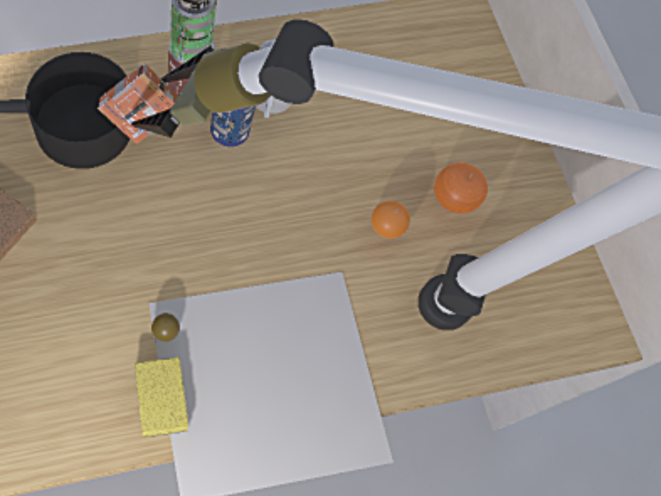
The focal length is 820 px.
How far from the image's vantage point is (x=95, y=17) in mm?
2149

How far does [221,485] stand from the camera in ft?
3.866

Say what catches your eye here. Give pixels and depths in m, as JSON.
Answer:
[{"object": "can", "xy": [190, 29], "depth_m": 1.167}, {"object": "sponge", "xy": [162, 397], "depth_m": 1.171}]

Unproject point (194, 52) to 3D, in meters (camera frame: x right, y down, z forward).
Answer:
(-0.208, -0.298, 1.223)

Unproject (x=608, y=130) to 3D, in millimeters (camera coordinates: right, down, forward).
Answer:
(257, -113, 816)

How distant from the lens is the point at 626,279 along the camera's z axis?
4.516 feet

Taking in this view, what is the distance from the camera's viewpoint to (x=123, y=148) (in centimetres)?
132.9

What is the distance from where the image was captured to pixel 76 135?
1.321m

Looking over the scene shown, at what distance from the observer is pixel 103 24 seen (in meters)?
2.147

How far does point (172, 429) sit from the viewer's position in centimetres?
115.9

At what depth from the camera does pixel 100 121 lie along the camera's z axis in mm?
1339
